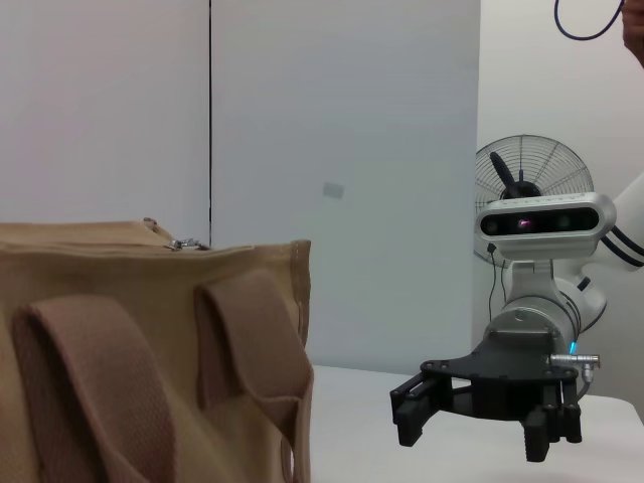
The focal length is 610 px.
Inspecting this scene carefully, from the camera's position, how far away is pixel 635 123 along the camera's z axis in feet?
7.517

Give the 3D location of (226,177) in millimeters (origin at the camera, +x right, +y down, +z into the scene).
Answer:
(-145, -109, 1003)

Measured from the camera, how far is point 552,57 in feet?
7.623

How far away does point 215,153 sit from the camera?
1.003 meters

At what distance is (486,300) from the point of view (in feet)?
8.248

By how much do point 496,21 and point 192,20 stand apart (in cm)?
174.7

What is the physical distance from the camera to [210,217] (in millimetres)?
1018

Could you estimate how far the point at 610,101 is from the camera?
2.301m

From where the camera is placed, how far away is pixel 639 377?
2.239 metres

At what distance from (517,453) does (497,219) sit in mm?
340

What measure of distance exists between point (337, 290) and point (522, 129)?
66.12 inches

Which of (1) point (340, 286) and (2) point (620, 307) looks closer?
(1) point (340, 286)

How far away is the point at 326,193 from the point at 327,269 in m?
0.120

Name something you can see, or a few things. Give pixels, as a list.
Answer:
- round wire-caged black-bladed fan (532,182)

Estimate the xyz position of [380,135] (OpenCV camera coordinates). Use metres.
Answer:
(0.100, -0.167, 0.938)

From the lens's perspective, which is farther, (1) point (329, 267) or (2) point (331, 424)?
(1) point (329, 267)

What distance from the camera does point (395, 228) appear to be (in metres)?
0.945

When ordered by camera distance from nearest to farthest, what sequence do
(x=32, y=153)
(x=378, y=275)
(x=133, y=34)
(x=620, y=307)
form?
(x=32, y=153)
(x=133, y=34)
(x=378, y=275)
(x=620, y=307)
